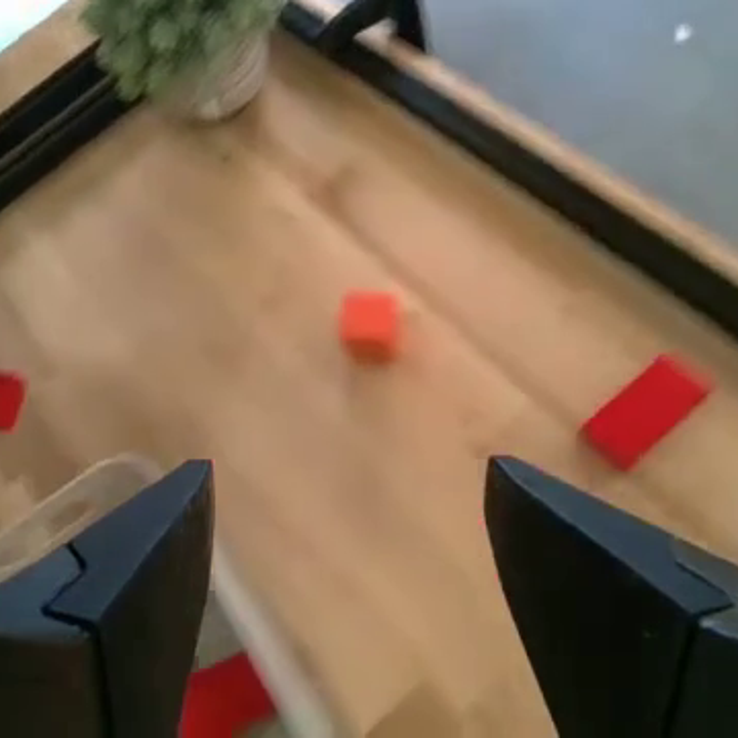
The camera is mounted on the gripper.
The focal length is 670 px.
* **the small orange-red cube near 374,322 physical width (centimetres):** 3.2
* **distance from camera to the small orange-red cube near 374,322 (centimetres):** 37.6
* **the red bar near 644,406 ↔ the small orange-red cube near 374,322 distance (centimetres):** 14.6
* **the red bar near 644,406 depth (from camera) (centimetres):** 33.6
